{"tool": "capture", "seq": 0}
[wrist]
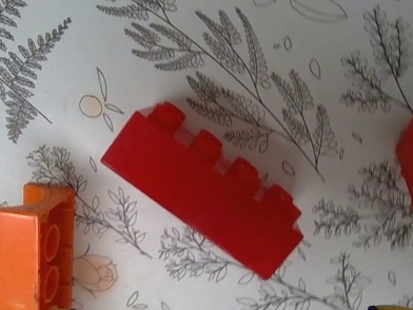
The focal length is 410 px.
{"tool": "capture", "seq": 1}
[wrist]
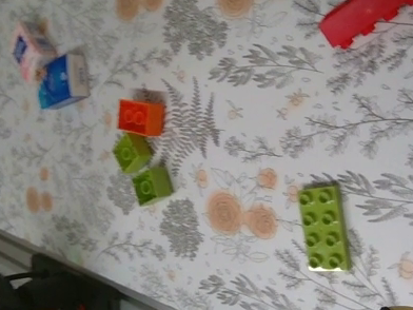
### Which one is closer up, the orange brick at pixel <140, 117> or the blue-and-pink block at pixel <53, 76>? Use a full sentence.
From the camera's viewpoint, the closer of the orange brick at pixel <140, 117> and the blue-and-pink block at pixel <53, 76> is the orange brick.

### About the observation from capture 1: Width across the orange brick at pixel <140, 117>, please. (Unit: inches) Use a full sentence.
The orange brick at pixel <140, 117> is approximately 1.3 inches in width.

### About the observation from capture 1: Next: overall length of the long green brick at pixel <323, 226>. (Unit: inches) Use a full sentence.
A ruler laid along the long green brick at pixel <323, 226> would read about 2.6 inches.

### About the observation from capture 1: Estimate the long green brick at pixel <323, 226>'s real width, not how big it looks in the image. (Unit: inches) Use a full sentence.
The estimated width of the long green brick at pixel <323, 226> is 1.3 inches.

